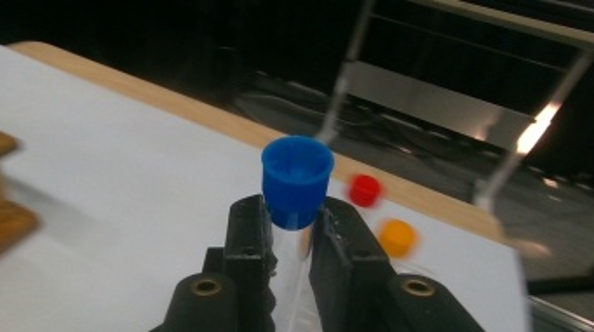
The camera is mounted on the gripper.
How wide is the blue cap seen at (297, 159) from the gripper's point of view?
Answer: 1.3 centimetres
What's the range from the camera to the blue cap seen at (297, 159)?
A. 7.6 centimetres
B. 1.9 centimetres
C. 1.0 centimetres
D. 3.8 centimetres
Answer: A.
